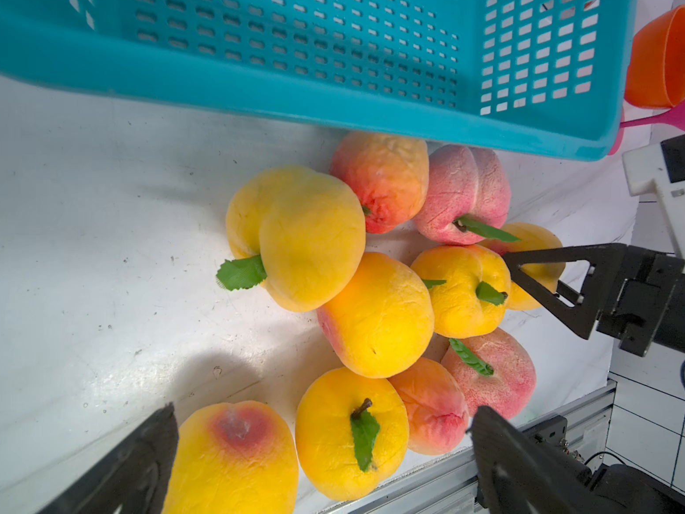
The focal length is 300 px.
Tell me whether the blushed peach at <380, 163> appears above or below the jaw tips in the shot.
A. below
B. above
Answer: B
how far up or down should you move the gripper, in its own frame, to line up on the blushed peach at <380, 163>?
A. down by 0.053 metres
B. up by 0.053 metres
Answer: B
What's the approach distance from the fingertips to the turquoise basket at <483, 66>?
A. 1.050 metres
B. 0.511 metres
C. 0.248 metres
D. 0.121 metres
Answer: C
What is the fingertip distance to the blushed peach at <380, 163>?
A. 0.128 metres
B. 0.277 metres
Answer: A
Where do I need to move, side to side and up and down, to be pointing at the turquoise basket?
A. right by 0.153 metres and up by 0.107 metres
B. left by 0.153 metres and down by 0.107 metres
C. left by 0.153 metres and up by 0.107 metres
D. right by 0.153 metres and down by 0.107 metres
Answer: A
